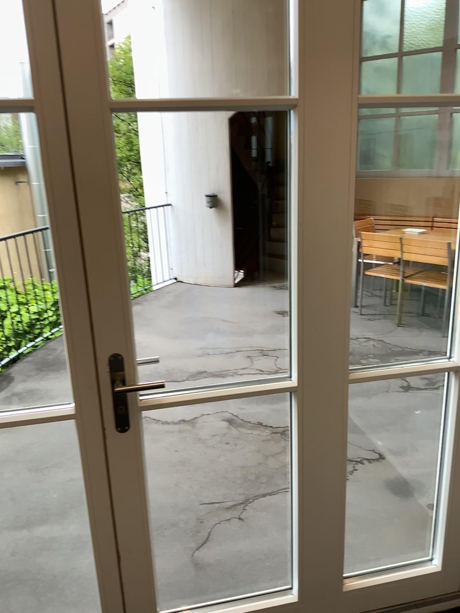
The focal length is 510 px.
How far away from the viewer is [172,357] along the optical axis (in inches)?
162

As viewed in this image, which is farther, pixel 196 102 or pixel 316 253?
pixel 316 253

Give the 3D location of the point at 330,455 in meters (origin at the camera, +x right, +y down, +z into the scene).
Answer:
(0.31, 0.48, 1.57)

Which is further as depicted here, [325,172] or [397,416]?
[397,416]

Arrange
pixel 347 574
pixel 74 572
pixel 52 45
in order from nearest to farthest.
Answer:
1. pixel 52 45
2. pixel 347 574
3. pixel 74 572

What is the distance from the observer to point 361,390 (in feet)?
9.45

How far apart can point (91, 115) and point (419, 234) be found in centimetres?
128

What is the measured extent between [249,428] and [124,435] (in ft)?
5.74

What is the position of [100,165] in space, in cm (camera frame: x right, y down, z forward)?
(-31, -32, 122)

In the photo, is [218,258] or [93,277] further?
[218,258]

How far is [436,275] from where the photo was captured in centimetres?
212

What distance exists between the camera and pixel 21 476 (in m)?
2.64

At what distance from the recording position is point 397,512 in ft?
7.57

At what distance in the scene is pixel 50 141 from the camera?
119 centimetres

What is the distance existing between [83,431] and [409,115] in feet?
5.93

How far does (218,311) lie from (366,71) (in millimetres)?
2164

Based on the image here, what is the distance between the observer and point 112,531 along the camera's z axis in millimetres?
1492

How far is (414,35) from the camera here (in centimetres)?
213

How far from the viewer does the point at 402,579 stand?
1796 millimetres

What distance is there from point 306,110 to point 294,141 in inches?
3.2

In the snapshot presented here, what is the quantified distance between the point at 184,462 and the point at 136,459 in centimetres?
133

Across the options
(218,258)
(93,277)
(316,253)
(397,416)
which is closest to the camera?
(93,277)

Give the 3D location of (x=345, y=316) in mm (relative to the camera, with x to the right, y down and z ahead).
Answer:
(335, 47, 1471)
